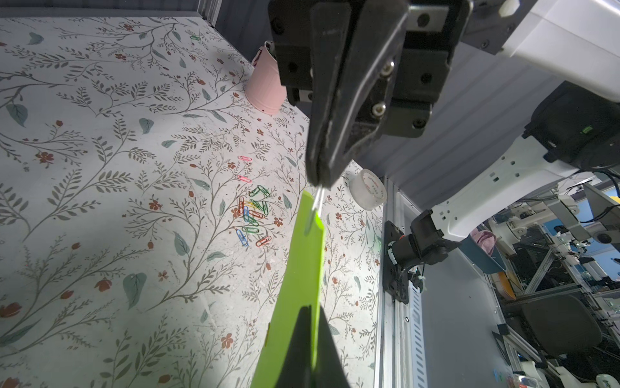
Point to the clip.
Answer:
[316, 205]

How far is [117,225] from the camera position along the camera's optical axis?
249 mm

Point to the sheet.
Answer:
(302,269)

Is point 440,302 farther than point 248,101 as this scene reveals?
Yes

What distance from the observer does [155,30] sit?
454mm

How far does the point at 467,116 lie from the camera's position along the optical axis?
598 millimetres

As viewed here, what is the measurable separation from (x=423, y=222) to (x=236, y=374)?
422 mm

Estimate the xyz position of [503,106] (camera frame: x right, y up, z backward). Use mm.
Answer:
(504, 212, -564)

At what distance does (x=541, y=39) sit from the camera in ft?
0.588

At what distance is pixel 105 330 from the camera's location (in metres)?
0.203

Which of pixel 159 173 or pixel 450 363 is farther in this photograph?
pixel 450 363

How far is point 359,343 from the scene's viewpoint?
1.167ft

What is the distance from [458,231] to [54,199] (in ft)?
1.927

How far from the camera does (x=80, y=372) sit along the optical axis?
183 mm

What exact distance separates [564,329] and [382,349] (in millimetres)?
2591

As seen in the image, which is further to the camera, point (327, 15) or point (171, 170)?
point (171, 170)

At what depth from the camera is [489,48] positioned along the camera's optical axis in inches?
6.79

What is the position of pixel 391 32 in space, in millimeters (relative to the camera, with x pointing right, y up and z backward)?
(35, 63, -91)

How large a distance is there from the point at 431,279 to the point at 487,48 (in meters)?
0.563
